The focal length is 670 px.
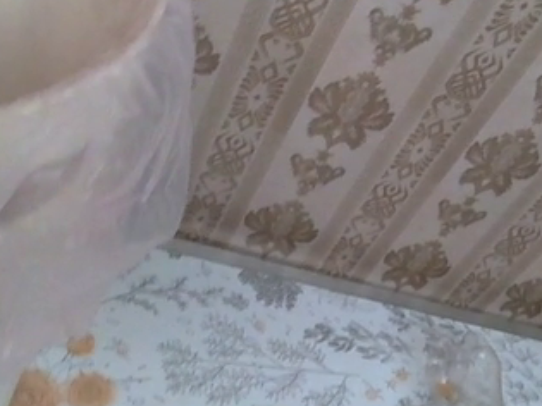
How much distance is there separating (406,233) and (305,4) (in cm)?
24.5

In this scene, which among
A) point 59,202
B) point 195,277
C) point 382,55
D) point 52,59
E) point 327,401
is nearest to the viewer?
point 59,202

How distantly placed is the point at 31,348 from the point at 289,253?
390 mm

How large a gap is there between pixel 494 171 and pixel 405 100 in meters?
0.112

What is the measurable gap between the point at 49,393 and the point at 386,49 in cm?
33.2

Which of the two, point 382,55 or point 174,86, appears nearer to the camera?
point 174,86

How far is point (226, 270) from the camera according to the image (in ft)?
1.881

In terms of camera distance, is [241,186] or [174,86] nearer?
[174,86]

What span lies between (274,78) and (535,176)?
243mm

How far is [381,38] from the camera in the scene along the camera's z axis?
478 mm

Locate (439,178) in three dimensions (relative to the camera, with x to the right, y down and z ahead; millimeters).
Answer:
(142, -20, 568)

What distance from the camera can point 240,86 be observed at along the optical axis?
0.502 m

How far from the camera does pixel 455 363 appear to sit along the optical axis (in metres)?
0.602

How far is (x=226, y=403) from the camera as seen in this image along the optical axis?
48.3 centimetres

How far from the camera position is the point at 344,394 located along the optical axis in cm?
53.0

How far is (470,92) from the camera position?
510 mm

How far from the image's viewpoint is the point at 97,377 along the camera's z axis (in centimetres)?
45.6

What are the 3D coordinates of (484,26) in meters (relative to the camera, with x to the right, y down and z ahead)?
(0.148, -0.121, 0.473)

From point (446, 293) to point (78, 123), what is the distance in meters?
0.553

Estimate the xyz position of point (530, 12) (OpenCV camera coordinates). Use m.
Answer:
(0.177, -0.129, 0.466)

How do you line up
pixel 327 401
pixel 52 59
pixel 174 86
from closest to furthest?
pixel 174 86 → pixel 52 59 → pixel 327 401

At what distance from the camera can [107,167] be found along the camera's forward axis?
0.682 feet

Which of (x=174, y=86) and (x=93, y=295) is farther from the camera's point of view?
(x=93, y=295)
